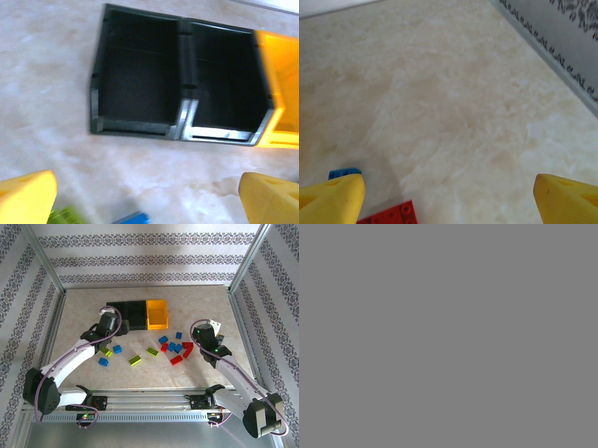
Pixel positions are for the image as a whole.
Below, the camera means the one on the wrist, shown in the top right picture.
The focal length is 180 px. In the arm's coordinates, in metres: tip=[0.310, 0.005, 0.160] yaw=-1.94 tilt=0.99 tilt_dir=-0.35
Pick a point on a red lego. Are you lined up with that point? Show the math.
Red lego: at (390, 216)
Where the gripper would land, going straight down: (453, 206)
Offset right in the picture ≈ -0.070 m
Offset up in the picture ≈ -0.011 m
Picture right, in the arm's axes = (cos(yaw), sin(yaw)) = (cos(-1.94), sin(-1.94)) = (-0.361, -0.933)
Picture up, in the arm's axes = (-sin(yaw), cos(yaw)) = (0.933, -0.361)
Move = offset right * picture right + offset up * picture up = -0.070 * (-0.361, -0.933) + (-0.011) * (0.933, -0.361) = (0.015, 0.069) m
Goal = tip + move = (0.310, 0.005) + (0.015, 0.069) = (0.325, 0.074) m
Distance to move = sqrt(0.015^2 + 0.069^2) = 0.071 m
Lined up (within 0.02 m)? 0.071 >= 0.02, so no
